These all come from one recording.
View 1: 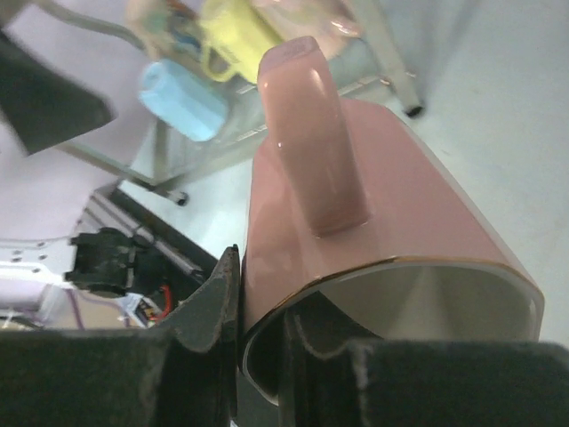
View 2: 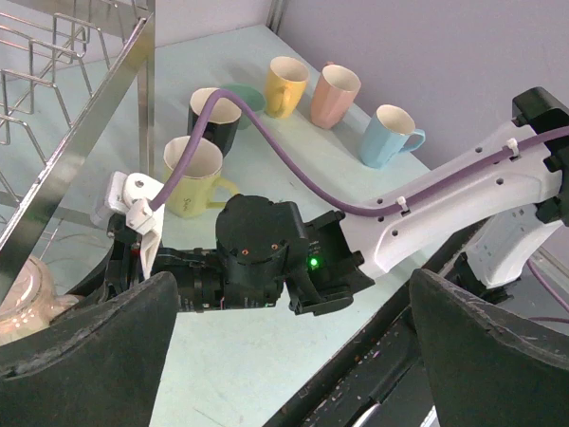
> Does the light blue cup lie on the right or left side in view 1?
left
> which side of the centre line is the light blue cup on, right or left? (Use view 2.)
right
